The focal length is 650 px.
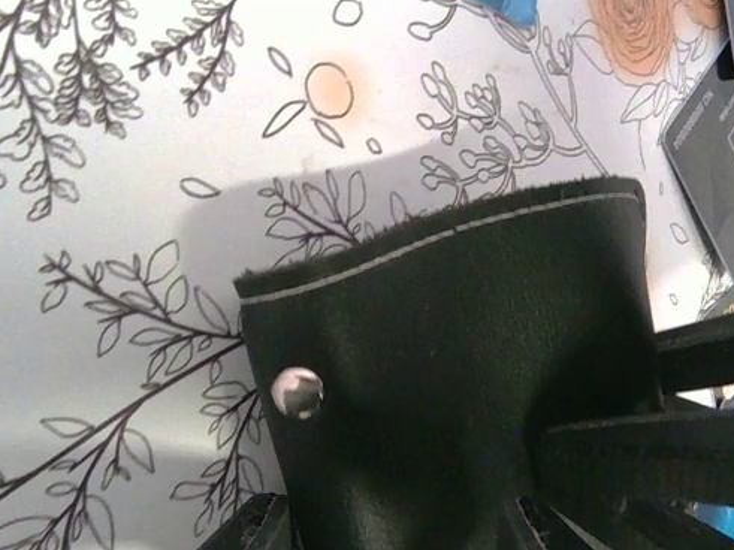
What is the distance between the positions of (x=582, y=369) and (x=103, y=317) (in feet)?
0.251

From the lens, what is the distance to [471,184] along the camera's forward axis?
0.406 feet

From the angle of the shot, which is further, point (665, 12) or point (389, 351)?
point (665, 12)

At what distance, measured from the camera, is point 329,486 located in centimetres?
9.0

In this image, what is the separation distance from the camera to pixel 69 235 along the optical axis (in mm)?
81

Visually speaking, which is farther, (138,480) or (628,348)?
(628,348)

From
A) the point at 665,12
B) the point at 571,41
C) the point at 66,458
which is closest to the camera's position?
the point at 66,458

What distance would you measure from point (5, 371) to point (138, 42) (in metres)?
0.045

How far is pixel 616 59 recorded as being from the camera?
15.3 centimetres

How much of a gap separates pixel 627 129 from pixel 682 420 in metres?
0.087

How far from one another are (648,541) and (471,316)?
4.6 cm

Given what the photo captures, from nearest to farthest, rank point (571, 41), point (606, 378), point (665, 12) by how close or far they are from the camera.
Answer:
point (606, 378), point (571, 41), point (665, 12)

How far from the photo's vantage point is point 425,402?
0.095 m

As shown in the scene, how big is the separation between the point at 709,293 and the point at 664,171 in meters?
0.041

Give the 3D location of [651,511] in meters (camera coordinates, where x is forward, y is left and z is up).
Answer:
(0.102, -0.046, -0.038)

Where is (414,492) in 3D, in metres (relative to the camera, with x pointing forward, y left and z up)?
(0.095, -0.007, -0.032)

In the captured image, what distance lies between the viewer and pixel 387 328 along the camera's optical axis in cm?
9.1

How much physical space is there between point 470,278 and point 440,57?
1.77 inches

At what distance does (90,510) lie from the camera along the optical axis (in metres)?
0.082

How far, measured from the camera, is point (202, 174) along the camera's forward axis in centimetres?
9.2

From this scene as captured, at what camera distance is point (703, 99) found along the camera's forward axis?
177 mm

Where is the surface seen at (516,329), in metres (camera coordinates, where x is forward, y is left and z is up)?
(0.103, -0.024, -0.009)

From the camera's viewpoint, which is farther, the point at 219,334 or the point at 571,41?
the point at 571,41
